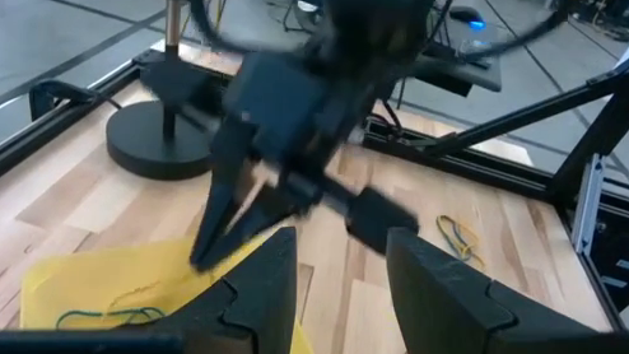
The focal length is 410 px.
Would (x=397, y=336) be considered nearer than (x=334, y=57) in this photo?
No

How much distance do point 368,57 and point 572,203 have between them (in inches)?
23.06

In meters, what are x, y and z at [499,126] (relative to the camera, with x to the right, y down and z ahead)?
(0.282, -0.077, 0.631)

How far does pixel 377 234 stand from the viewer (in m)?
0.227

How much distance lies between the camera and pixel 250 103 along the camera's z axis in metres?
0.196

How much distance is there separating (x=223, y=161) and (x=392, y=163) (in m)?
0.460

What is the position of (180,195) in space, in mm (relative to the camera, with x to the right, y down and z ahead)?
(-161, 22, 492)

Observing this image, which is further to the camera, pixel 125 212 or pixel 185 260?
pixel 125 212

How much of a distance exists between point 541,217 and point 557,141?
2451mm

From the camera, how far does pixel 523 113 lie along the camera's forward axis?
0.615 meters

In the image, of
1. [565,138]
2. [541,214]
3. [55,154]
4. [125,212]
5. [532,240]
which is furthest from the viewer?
[565,138]

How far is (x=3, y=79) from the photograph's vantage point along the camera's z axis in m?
2.025

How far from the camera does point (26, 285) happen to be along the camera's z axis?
0.953 ft

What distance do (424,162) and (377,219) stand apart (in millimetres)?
479

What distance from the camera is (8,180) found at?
17.44 inches

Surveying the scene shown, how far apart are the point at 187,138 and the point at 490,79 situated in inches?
27.66

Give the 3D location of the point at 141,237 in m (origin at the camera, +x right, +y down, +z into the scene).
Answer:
(-0.181, 0.063, 0.429)

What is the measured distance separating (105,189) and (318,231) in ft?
0.834

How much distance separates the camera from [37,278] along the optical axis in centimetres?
30.3

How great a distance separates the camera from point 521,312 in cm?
6.4

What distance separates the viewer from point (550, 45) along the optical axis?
399.2 cm

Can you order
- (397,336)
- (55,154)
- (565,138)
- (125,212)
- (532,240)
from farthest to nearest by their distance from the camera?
(565,138) → (532,240) → (55,154) → (125,212) → (397,336)

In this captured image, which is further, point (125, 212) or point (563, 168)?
point (563, 168)
